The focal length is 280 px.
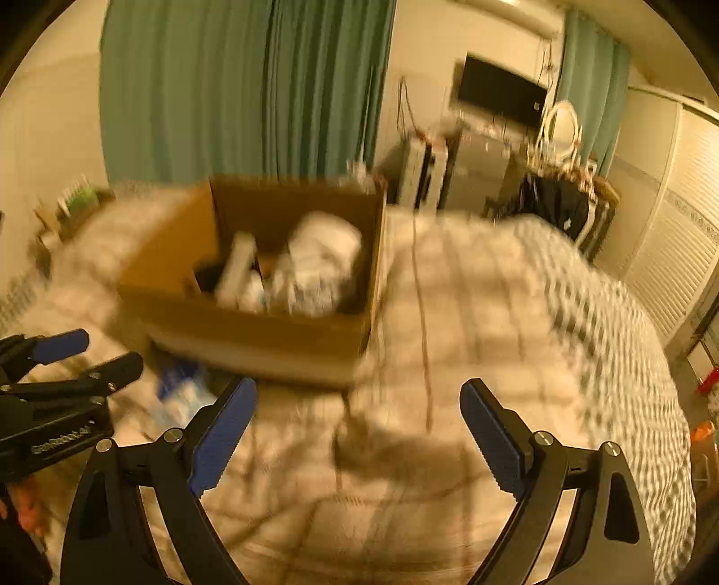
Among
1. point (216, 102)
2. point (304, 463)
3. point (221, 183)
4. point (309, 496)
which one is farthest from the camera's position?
point (216, 102)

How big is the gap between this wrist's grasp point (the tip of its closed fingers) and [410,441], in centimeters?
6.1

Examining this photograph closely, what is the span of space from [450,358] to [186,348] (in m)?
0.237

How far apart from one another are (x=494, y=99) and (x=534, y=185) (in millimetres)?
1122

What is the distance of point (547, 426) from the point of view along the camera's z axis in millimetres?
155

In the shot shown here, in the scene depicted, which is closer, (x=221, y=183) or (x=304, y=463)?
(x=304, y=463)

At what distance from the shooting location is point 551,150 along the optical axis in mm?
1603

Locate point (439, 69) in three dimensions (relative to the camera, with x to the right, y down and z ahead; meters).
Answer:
(0.604, -1.746, 1.473)

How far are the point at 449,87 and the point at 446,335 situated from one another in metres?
2.185

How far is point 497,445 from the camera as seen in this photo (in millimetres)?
72

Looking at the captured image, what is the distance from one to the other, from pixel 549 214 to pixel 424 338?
121.1cm

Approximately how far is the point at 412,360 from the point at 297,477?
0.146 m

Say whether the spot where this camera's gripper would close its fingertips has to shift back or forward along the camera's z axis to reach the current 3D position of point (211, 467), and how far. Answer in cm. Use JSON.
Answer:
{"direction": "back", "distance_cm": 6.5}

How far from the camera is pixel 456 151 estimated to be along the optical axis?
1.576m

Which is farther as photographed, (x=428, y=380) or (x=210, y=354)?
(x=428, y=380)

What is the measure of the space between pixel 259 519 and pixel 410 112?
230.9 centimetres

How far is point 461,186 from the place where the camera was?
171.5 cm

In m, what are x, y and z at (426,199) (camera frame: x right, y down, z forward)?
(0.460, -0.705, 1.785)

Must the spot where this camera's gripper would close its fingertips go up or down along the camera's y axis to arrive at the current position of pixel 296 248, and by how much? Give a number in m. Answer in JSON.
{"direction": "up", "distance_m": 0.090}

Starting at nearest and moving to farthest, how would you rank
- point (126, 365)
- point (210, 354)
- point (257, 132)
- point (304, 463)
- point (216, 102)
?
point (126, 365) < point (304, 463) < point (210, 354) < point (216, 102) < point (257, 132)

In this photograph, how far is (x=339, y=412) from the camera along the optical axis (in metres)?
0.228

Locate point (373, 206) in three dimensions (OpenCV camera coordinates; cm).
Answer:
(1.6, -10.6, 29.6)

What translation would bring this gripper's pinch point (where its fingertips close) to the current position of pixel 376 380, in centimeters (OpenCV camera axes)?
(1.5, 3.5, 11.5)

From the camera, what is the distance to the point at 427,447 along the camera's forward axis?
0.144 m

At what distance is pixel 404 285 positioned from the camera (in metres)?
0.316

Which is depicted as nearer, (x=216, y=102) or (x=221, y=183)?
(x=221, y=183)

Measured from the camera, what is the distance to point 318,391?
237 millimetres
